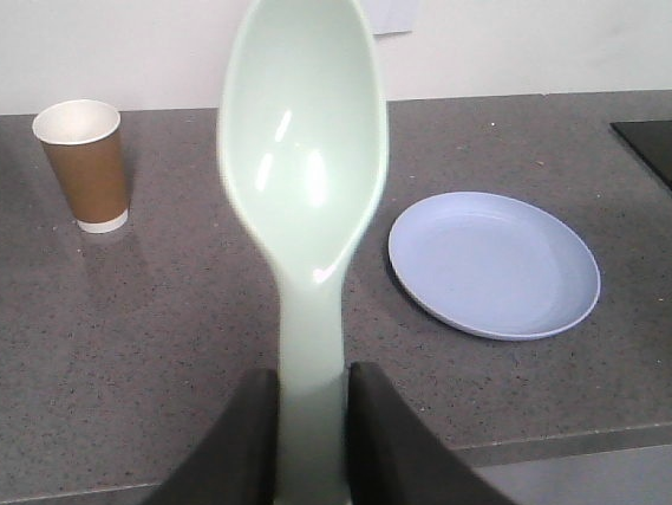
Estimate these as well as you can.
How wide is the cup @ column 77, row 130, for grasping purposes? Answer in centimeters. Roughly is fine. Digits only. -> 7
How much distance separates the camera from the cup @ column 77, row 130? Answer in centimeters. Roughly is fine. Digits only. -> 65
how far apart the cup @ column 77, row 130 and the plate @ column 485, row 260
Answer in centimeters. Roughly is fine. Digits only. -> 48
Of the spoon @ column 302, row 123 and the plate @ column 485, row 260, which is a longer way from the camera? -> plate
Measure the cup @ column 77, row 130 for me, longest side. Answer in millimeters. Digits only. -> 146
